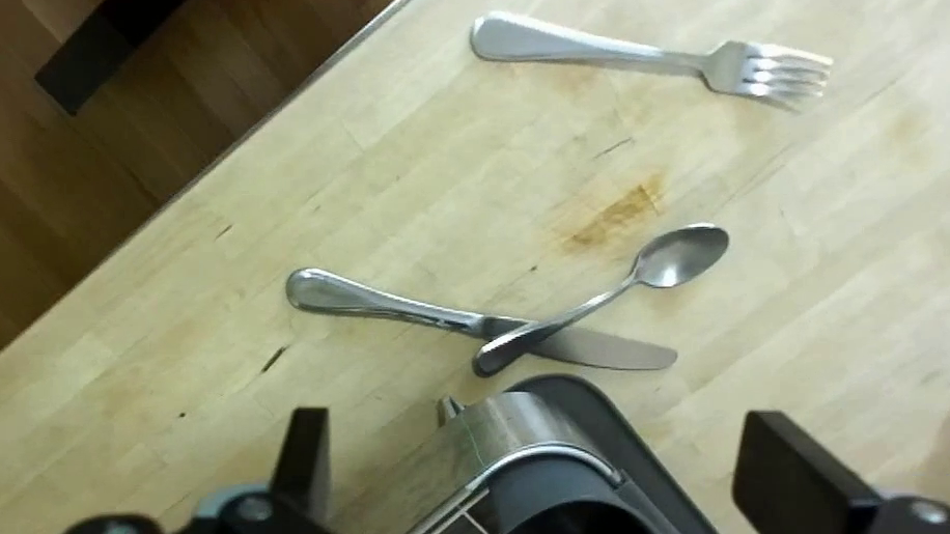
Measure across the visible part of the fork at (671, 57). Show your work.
True span ≈ 20.7 cm
Edge pixels: (471, 28), (827, 80)
Span in the image = √((827 − 471)² + (80 − 28)²) = 360 px
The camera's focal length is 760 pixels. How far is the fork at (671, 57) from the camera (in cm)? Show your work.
Depth = focal length × true span ÷ span in the image = 760 × 20.7 ÷ 360 = 43.7 cm
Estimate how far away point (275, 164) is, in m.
0.418
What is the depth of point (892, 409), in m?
0.517
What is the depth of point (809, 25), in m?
0.421
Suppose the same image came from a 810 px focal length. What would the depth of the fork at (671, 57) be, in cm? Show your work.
Depth = focal length × true span ÷ span in the image = 810 × 20.7 ÷ 360 = 46.6 cm
